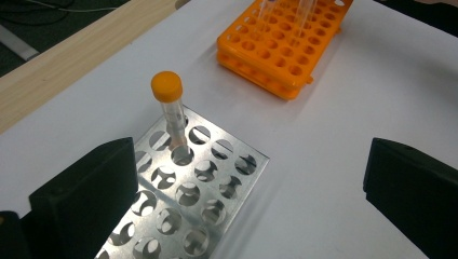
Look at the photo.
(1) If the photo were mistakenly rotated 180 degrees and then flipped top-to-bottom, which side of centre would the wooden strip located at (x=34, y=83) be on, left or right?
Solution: Right.
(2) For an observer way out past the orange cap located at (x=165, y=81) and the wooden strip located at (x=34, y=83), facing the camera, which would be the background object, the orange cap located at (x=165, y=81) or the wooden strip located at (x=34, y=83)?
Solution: The orange cap.
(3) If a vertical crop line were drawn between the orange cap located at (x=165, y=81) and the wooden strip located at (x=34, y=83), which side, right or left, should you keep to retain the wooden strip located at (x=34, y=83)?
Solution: Left.
